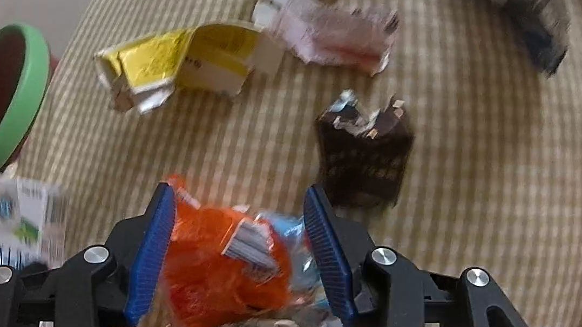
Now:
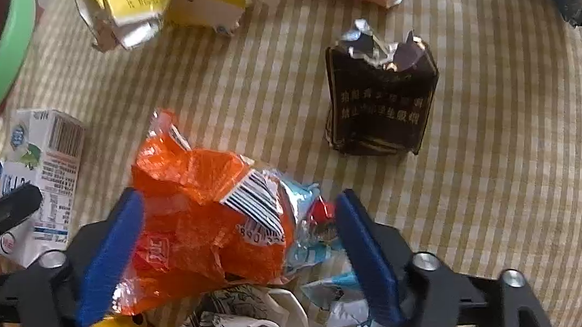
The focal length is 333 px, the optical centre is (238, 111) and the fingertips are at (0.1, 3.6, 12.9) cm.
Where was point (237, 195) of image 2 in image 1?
[238, 242]
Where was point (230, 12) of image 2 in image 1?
[233, 80]
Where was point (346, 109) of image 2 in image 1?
[334, 167]
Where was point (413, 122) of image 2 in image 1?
[390, 179]
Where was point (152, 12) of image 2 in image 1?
[164, 79]
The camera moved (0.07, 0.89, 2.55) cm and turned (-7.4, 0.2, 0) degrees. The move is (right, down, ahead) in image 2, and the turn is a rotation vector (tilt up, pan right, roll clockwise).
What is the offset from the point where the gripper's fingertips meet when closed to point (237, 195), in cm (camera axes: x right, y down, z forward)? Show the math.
Same point in image 1: (238, 242)
Lens distortion: small
With the camera's turn undone = (238, 242) rotated by (7.4, -0.2, 0) degrees = (237, 194)
Shift in y = 194 - 195 = -1 px, too small to triangulate
Depth: about 10.6 cm
Right of the camera = (x - centre x) * depth / focal length = (237 - 238) * 10.6 / 333 = 0.0 cm
Down from the camera = (y - centre y) * depth / focal length = (195 - 111) * 10.6 / 333 = 2.7 cm
Offset = (right, down, depth) - fingertips = (0.0, 2.7, 10.6) - (0.1, 3.6, 12.9) = (-0.1, -0.9, -2.3) cm
Between the fingers? maybe
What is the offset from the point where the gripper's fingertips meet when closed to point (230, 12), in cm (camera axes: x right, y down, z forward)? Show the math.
Same point in image 1: (233, 80)
Lens distortion: too large to triangulate
Depth: about 18.4 cm
Right of the camera: about -0.5 cm
Down from the camera: about -5.7 cm
Offset = (right, down, depth) - fingertips = (-0.5, -5.7, 18.4) - (0.1, 3.6, 12.9) = (-0.6, -9.3, 5.5) cm
Between the fingers? no
